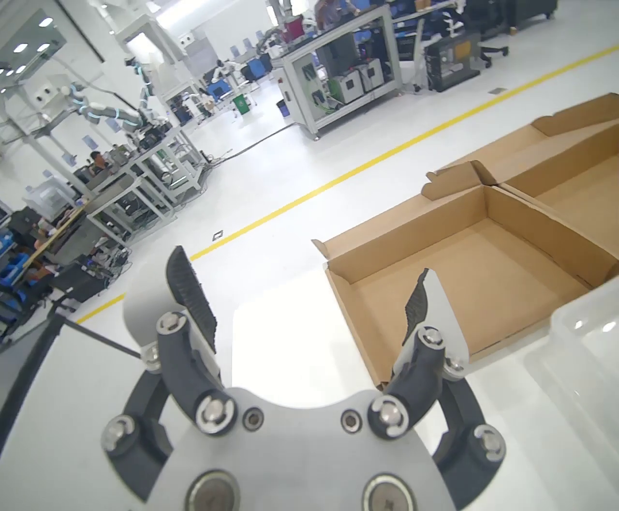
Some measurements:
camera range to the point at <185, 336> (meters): 0.080
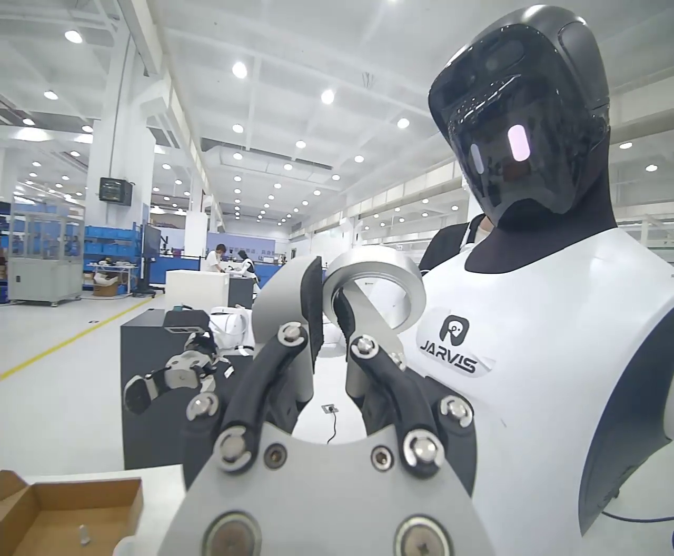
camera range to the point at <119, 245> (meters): 5.698
